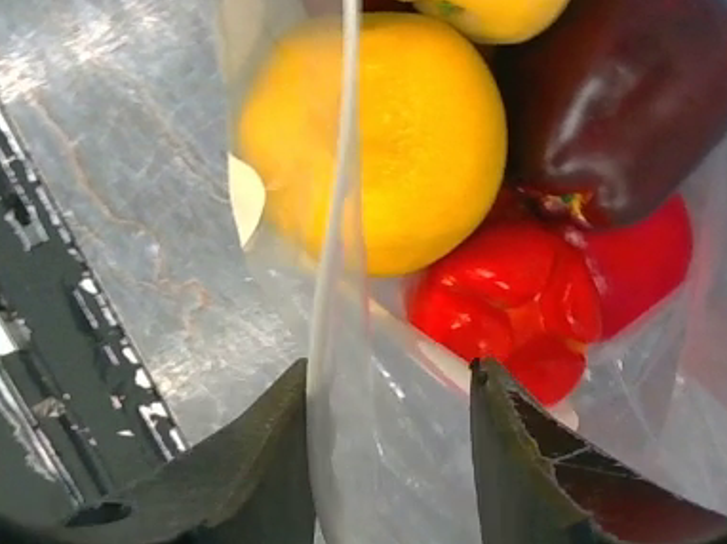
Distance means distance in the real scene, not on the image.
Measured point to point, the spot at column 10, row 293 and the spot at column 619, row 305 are 26.6 cm apart.
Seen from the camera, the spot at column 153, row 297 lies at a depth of 34.5 cm.
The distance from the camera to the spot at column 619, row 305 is 23.9 cm.
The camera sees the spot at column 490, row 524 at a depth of 11.8 cm.
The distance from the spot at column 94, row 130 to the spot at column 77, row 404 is 12.7 cm.
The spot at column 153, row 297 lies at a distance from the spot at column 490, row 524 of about 25.6 cm.
